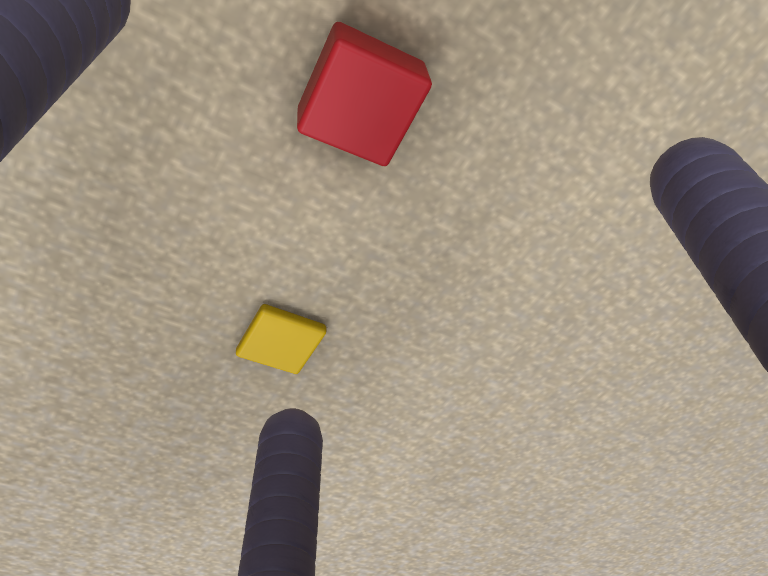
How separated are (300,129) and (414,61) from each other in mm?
41

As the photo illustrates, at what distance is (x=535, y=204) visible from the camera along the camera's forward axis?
24.7 centimetres

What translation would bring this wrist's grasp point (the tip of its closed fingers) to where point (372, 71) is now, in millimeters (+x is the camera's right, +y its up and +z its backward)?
(1, 49, -49)

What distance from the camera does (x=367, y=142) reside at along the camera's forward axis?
8.01 inches

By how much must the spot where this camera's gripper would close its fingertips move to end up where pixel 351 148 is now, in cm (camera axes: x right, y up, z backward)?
(-0.6, 3.0, -6.4)

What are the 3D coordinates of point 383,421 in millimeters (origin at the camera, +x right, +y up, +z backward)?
(0, -67, -323)

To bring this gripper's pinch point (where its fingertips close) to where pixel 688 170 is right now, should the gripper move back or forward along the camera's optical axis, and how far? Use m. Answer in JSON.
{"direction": "back", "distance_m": 0.023}

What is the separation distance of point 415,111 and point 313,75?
0.033 metres

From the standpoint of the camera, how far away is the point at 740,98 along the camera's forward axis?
22.6 cm

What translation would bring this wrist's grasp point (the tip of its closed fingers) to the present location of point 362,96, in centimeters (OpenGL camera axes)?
(-0.2, 4.3, -5.3)

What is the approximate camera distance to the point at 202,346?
0.279 metres

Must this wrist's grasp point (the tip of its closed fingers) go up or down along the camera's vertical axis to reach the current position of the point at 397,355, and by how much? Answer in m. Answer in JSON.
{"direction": "down", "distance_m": 0.045}

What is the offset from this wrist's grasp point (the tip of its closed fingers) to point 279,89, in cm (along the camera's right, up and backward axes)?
(-2.9, 5.0, -6.8)

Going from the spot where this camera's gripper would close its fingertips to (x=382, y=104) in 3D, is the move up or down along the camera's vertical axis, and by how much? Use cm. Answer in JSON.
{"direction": "up", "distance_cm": 4.1}

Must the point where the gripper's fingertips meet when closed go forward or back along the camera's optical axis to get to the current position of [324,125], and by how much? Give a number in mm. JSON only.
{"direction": "forward", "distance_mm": 58}

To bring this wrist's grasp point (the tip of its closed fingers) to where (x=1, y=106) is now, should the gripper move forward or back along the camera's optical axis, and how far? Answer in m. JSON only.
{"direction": "back", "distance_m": 0.074}

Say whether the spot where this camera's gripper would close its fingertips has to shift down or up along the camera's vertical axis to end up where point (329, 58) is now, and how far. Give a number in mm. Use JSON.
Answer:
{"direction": "up", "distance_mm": 52}

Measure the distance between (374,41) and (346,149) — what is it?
0.033 metres

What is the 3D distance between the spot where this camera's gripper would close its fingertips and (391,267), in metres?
0.120

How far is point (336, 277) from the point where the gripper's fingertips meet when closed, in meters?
0.122
